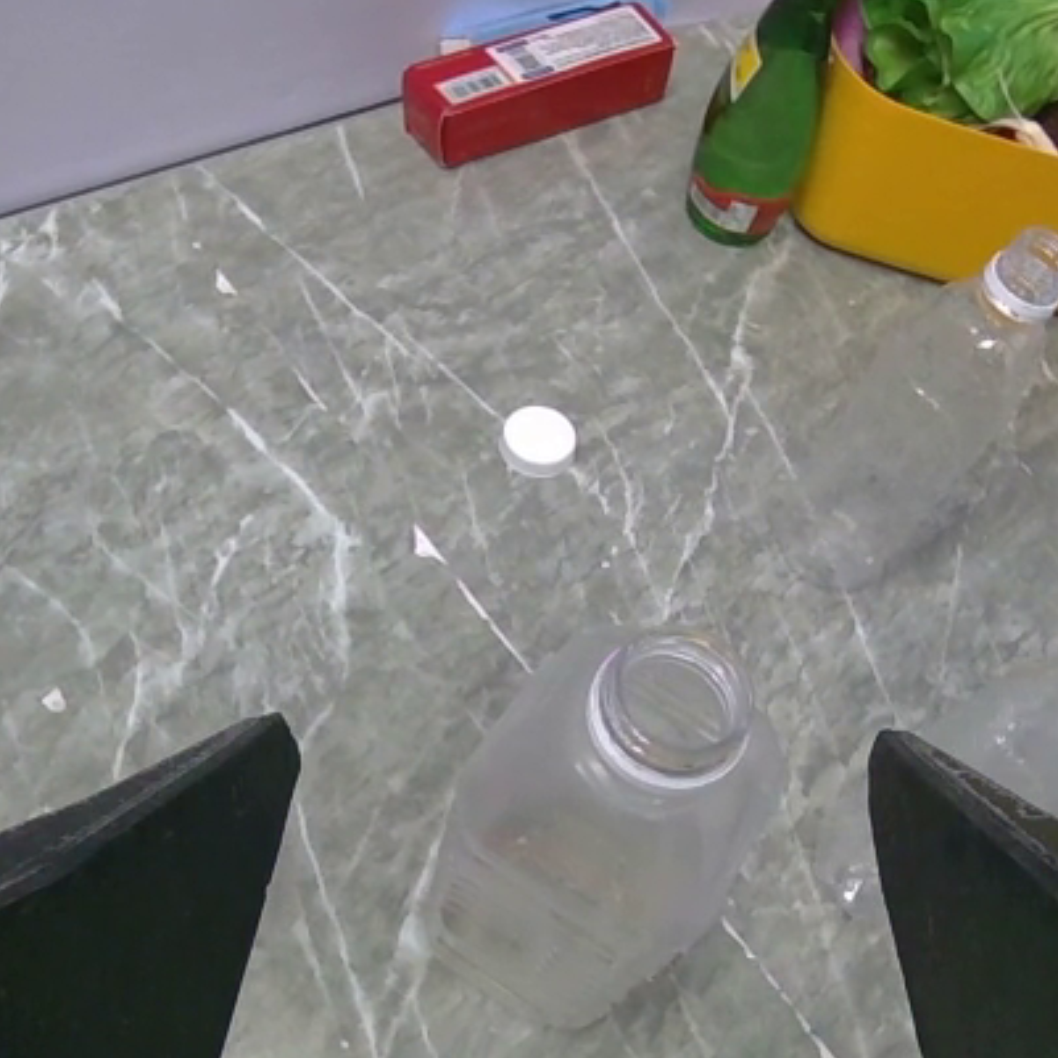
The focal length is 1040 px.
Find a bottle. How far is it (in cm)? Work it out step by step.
Position in the image: (763, 106)
Endpoints: (712, 97), (816, 125)
Size in the image = √((816 − 712)² + (125 − 97)²) = 108 px
True size ≈ 6.4 cm
Depth = focal length × true size ÷ size in the image = 1040 × 6.4 ÷ 108 = 61.6 cm
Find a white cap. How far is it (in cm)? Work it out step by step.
Position in the image: (542, 441)
Endpoints: (502, 441), (573, 441)
Size in the image = 573 − 502 = 71 px
True size ≈ 3.8 cm
Depth = focal length × true size ÷ size in the image = 1040 × 3.8 ÷ 71 = 55.7 cm
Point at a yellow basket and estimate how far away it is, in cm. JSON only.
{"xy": [916, 191], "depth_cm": 61.9}
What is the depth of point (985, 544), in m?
0.589
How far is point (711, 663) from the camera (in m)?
0.261
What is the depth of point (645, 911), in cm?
27.1
